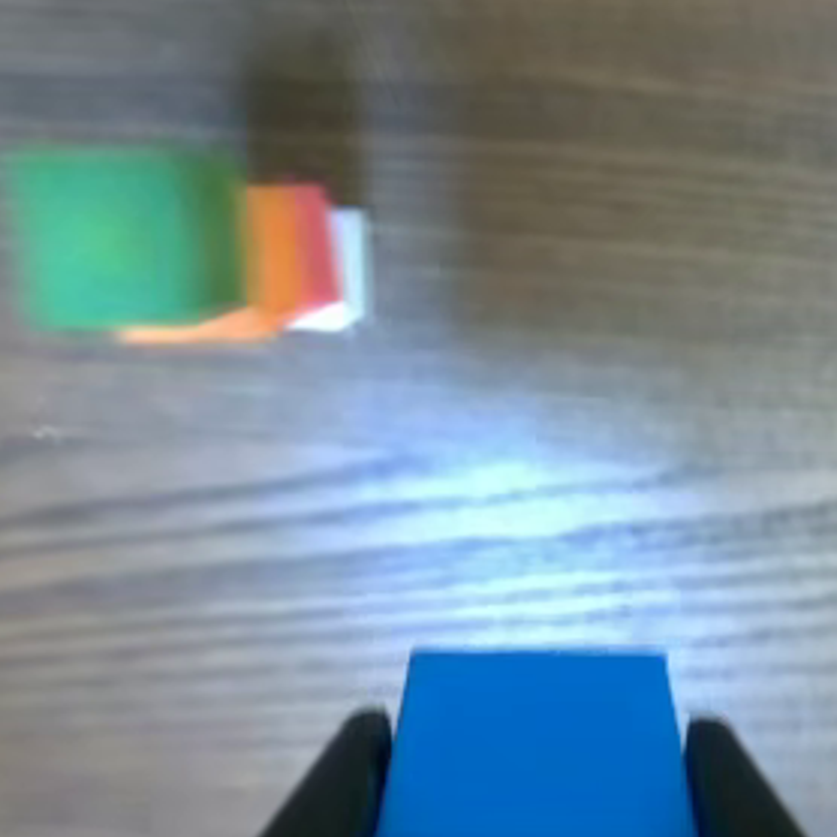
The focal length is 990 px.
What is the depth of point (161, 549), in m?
0.266
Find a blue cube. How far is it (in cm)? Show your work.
Location: (531, 829)
Edges: (377, 826), (693, 826)
Apparent size = 693 − 377 = 316 px
Physical size ≈ 2.6 cm
Distance from the camera = focal length × physical size / apparent size = 990 × 2.6 / 316 = 8.1 cm
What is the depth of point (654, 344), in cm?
24.7
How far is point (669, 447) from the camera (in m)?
0.254
